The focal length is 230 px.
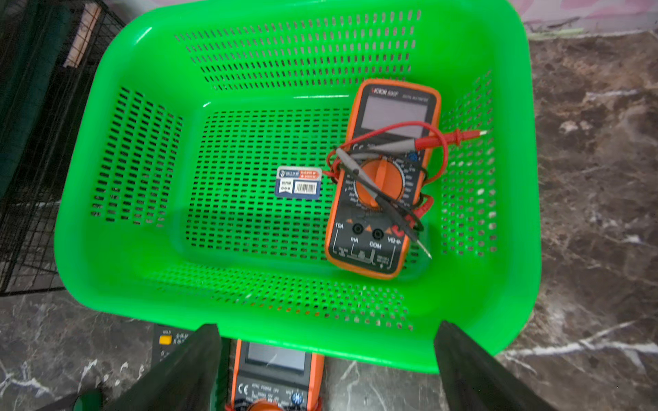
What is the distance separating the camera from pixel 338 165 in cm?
22.2

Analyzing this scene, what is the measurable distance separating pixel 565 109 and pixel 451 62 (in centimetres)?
14.0

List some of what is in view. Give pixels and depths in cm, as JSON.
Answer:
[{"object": "basket", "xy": [117, 278], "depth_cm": 20.8}, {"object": "sticker", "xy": [299, 182], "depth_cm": 26.8}]

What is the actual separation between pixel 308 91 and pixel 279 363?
27.2 centimetres

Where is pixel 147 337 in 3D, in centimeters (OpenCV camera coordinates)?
(-21.7, 14.9, 27.9)

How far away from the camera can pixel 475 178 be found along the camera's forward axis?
0.584 ft

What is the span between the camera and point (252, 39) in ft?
0.760

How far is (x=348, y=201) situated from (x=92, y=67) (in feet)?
1.039

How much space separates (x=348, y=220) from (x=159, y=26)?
262 millimetres

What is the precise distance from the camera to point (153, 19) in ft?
0.760

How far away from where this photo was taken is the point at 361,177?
200 millimetres

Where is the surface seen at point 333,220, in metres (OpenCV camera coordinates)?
(0.008, 0.013, 0.218)

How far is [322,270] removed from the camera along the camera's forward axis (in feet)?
0.806

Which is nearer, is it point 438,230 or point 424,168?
point 424,168

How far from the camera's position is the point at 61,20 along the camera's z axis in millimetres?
251

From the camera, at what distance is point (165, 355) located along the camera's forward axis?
0.244 m

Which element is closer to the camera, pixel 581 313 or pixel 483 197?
pixel 483 197

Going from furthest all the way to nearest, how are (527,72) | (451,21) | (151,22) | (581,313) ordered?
(151,22) > (581,313) > (451,21) > (527,72)
